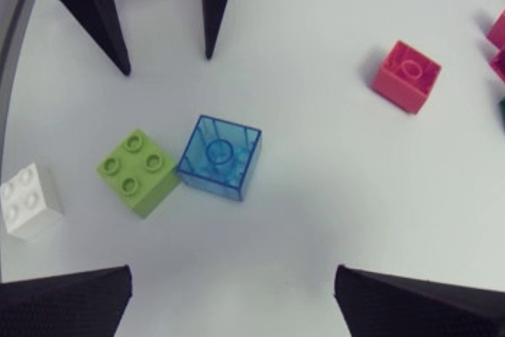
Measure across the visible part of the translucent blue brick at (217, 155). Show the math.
True size ~ 3.3 cm
Edge pixels: (187, 145), (254, 167)
Size in the image = sqrt((254 - 187)**2 + (167 - 145)**2) = 71 px
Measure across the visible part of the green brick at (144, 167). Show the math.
True size ~ 3.0 cm
Edge pixels: (118, 194), (162, 150)
Size in the image = sqrt((162 - 118)**2 + (194 - 150)**2) = 62 px
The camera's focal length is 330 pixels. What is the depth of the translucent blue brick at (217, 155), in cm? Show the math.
Distance from the camera = focal length * true size / size in the image = 330 * 3.3 / 71 = 15.3 cm
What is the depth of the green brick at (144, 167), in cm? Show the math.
Distance from the camera = focal length * true size / size in the image = 330 * 3.0 / 62 = 16.0 cm
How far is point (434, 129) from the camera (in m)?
0.17
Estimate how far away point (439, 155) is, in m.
0.17
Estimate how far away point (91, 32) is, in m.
0.16
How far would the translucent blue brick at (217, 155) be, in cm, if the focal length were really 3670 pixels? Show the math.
Distance from the camera = focal length * true size / size in the image = 3670 * 3.3 / 71 = 170.6 cm
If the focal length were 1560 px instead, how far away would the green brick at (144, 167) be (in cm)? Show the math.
Distance from the camera = focal length * true size / size in the image = 1560 * 3.0 / 62 = 75.5 cm
